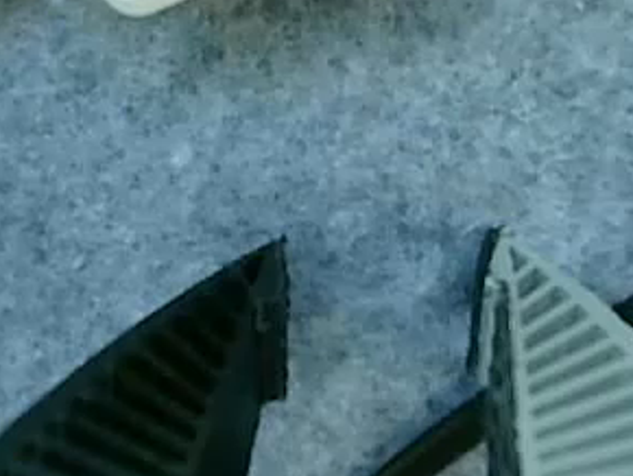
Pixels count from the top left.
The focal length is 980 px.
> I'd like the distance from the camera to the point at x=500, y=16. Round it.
around 0.14 m
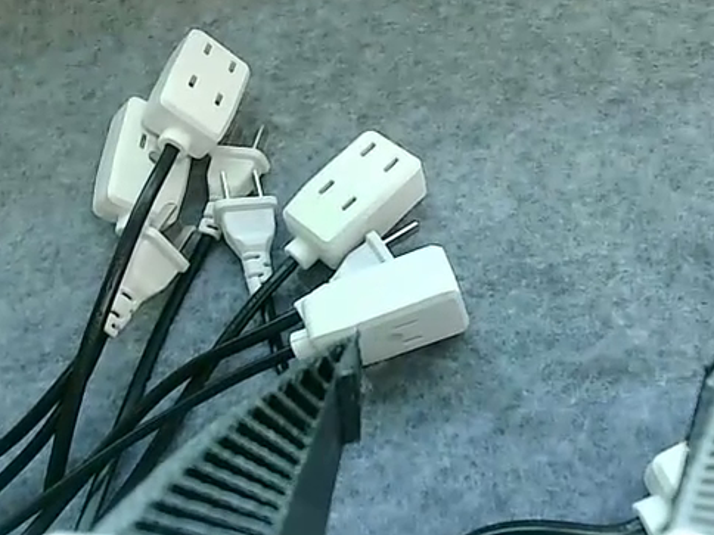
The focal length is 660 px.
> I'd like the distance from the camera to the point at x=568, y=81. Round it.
around 0.31 m
